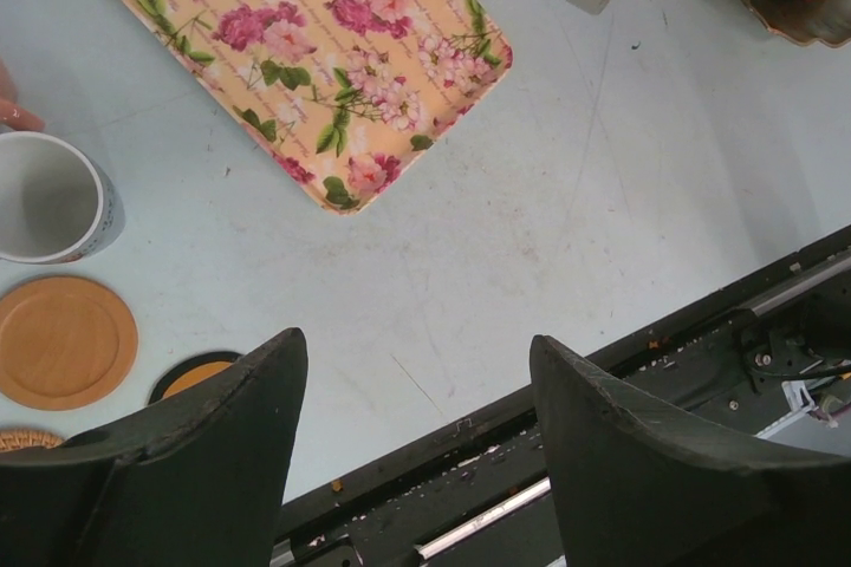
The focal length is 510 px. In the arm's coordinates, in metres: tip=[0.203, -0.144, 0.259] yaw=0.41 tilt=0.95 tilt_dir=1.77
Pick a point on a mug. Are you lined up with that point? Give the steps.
Mug: pixel (33, 201)
Where the gripper would land if it went straight down: (327, 319)
Error right in the image ≈ -0.185 m
Error up in the image ≈ 0.077 m
Image right, in the arm's axes = (cos(yaw), sin(yaw)) = (cos(0.41), sin(0.41)) = (0.917, 0.399)
Image up, in the arm's axes = (-sin(yaw), cos(yaw)) = (-0.399, 0.917)
Move = error right × image right + error up × image up = -0.185 × (0.917, 0.399) + 0.077 × (-0.399, 0.917) = (-0.200, -0.003) m
New position = tip + move = (0.203, -0.144) + (-0.200, -0.003) = (0.003, -0.147) m
Length of the move = √((-0.200)² + (-0.003)²) = 0.200 m
Lined up (within 0.02 m)? 0.200 ≥ 0.02, so no
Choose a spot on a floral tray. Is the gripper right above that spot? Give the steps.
Floral tray: pixel (346, 77)
Where the gripper would land if it went straight down: (327, 319)
Error right in the image ≈ 0.014 m
Error up in the image ≈ 0.189 m
Image right, in the arm's axes = (cos(yaw), sin(yaw)) = (cos(0.41), sin(0.41)) = (0.917, 0.399)
Image up, in the arm's axes = (-sin(yaw), cos(yaw)) = (-0.399, 0.917)
Move = error right × image right + error up × image up = 0.014 × (0.917, 0.399) + 0.189 × (-0.399, 0.917) = (-0.063, 0.179) m
New position = tip + move = (0.203, -0.144) + (-0.063, 0.179) = (0.140, 0.035) m
Length of the move = √((-0.063)² + 0.179²) = 0.190 m
Lined up (within 0.02 m)? 0.190 ≥ 0.02, so no
